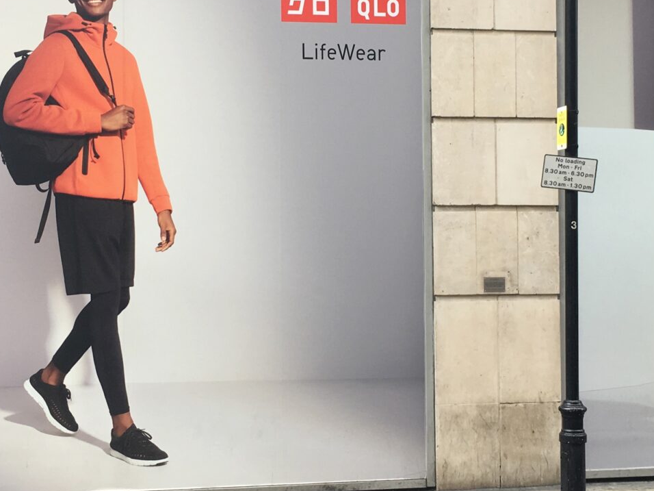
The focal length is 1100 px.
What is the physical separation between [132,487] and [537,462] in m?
3.61

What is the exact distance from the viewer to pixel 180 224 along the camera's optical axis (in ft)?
31.6

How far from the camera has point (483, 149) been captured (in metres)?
9.95

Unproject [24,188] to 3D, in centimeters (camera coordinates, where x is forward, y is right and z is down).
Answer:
(938, -256, -49)

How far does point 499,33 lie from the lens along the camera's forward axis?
9.96 m

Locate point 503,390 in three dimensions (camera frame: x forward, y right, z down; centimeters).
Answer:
(1006, 161, 131)

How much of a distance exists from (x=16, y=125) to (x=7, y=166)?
0.35 m

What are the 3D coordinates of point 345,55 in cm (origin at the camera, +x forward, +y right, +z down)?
(981, 17, -172)

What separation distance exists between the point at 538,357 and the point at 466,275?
102 centimetres

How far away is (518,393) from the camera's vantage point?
10093 mm

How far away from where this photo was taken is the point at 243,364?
9713 millimetres

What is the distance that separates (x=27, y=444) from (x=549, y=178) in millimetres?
4863

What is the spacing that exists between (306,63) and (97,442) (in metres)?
3.74

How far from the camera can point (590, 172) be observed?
8.07 m

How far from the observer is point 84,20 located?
9418 mm

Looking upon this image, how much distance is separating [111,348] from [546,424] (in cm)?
396

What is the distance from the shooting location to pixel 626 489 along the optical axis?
10.0m

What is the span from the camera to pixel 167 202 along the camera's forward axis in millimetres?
9609
